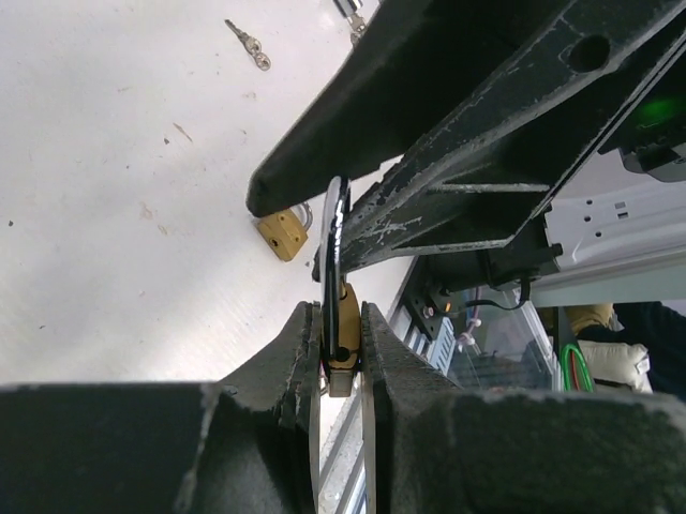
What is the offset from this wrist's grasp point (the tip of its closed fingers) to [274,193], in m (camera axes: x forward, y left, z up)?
(-0.035, 0.019, 0.036)

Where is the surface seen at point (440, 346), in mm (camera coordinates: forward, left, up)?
(491, -113, -100)

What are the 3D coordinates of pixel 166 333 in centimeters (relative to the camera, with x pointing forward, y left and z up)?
(23.2, 9.8, -4.0)

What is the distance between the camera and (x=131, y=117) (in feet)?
0.815

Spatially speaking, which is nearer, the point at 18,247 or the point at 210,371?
the point at 18,247

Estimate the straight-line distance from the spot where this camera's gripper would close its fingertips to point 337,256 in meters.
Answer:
0.051

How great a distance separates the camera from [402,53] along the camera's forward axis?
11.0 cm

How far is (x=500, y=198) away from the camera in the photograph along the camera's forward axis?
14.2cm

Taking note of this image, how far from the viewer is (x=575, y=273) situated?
81.3 centimetres

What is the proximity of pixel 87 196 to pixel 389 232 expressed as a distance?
178mm

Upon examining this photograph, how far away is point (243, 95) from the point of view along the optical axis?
0.332 meters

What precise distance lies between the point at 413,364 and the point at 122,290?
18.4cm

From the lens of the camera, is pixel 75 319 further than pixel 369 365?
Yes

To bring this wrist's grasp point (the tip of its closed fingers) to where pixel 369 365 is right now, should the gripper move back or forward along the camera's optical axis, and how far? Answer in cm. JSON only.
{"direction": "back", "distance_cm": 5.2}

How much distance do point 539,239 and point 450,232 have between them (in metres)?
0.334

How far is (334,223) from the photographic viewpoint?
10.0 cm

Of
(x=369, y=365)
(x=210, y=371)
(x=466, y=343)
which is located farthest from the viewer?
(x=466, y=343)

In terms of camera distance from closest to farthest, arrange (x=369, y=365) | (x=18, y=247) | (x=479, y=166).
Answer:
(x=369, y=365) → (x=479, y=166) → (x=18, y=247)

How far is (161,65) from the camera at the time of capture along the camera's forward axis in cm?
27.5

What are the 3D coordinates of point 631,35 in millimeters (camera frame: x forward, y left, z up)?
(90, -62, 49)

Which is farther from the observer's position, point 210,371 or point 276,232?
point 276,232

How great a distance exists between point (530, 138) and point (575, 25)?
0.037 m

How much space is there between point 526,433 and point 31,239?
0.742 feet

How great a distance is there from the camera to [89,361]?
19.8 cm

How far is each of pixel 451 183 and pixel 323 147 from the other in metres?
0.036

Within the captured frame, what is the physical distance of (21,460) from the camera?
31mm

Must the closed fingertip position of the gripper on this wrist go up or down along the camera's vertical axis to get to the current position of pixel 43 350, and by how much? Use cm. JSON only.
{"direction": "down", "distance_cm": 2.2}
